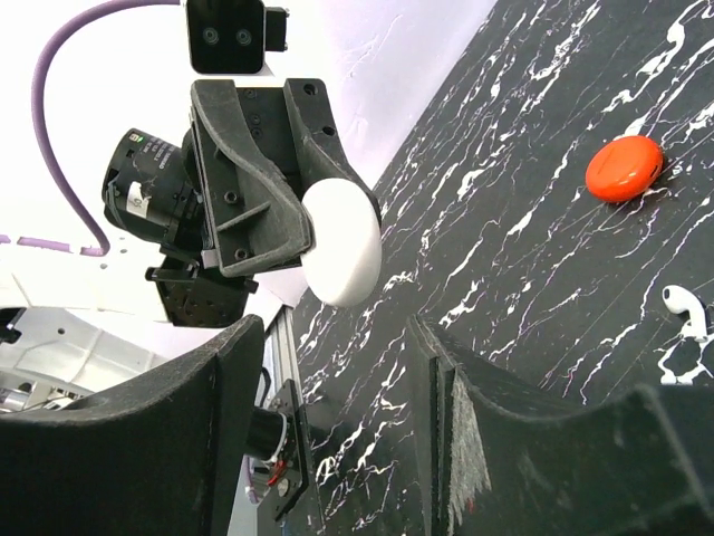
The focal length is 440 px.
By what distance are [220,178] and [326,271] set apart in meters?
0.098

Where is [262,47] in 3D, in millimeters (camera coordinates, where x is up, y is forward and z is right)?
(129, 251, -55)

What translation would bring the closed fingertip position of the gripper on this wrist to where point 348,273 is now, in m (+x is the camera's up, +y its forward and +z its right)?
(0.016, 0.005, 0.005)

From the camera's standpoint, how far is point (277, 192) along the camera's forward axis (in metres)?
0.176

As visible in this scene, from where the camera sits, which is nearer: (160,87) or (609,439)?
(609,439)

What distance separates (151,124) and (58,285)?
0.397 meters

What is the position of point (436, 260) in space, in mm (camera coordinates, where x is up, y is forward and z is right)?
(12, 478, 86)

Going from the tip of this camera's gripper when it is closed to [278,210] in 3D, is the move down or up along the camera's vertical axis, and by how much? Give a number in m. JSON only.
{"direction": "up", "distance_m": 0.042}

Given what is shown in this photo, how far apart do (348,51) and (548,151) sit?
16.13 inches

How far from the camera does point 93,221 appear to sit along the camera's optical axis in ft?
1.062

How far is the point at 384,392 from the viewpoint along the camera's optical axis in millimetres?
449

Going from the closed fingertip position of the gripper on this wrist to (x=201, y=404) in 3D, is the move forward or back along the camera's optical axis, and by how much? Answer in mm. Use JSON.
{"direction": "back", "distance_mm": 67}

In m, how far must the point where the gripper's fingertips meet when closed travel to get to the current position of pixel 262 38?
0.185

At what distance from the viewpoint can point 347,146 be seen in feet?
2.436

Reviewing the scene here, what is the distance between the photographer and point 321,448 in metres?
0.501

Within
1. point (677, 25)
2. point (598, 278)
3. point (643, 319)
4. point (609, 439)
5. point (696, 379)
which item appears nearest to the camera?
point (609, 439)

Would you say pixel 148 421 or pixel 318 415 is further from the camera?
pixel 318 415

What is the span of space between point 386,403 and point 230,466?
1.148 feet

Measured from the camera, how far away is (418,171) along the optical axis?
62.3cm

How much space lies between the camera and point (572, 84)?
419 millimetres

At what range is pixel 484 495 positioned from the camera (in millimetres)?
67

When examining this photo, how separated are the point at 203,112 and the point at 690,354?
0.918ft

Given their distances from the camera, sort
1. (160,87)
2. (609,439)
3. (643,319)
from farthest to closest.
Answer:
(160,87), (643,319), (609,439)

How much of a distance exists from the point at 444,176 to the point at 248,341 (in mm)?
472

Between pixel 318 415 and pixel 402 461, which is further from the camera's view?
pixel 318 415

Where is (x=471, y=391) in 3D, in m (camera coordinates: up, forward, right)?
(-0.022, 0.079, 0.021)

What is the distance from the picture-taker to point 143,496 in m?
0.062
